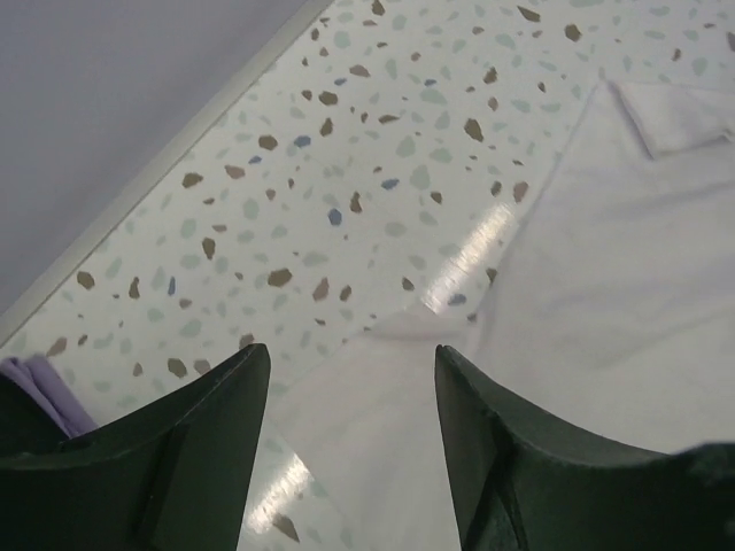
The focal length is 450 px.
Q: If you guide a person facing the camera toward the white shirt at pixel (597, 264) by clock directions, with 12 straight ahead, is it closer to 3 o'clock or 9 o'clock?
A: 9 o'clock
Q: If I push the white shirt at pixel (597, 264) from its right side, will it move toward the centre or away from the centre of the photo?
A: toward the centre
